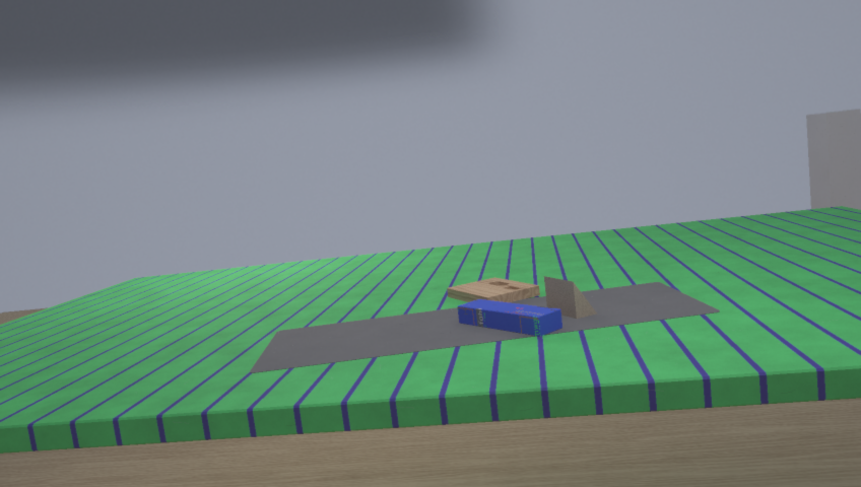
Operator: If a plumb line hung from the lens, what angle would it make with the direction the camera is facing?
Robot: 83°
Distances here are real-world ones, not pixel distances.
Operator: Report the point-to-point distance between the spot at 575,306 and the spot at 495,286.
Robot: 20.5 centimetres
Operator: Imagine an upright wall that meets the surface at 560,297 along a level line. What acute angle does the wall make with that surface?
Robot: 0°
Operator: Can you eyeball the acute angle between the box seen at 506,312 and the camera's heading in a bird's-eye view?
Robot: 39°
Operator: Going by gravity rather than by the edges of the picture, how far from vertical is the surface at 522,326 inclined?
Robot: 0°
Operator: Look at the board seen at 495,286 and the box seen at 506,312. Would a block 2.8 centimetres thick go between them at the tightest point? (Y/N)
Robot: Y
